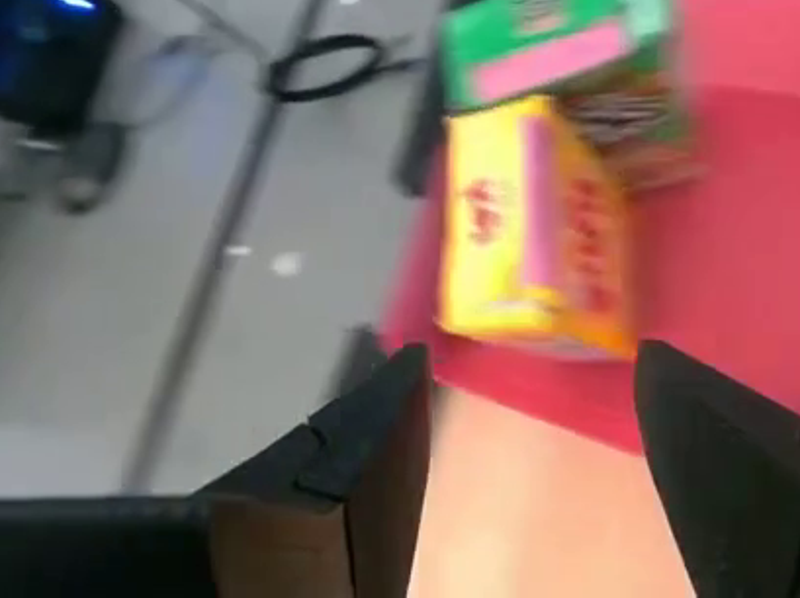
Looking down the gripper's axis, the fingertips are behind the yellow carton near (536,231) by 3.4 in.
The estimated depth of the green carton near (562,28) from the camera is 8.2 in.
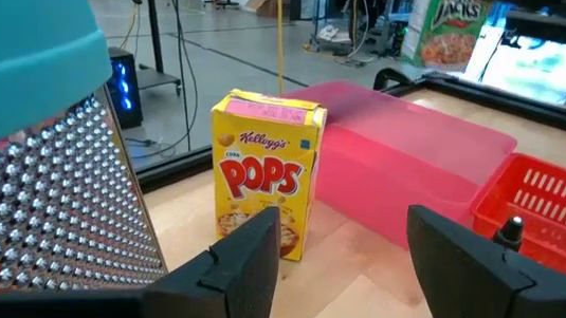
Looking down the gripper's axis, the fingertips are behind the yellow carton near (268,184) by 5.3 in.
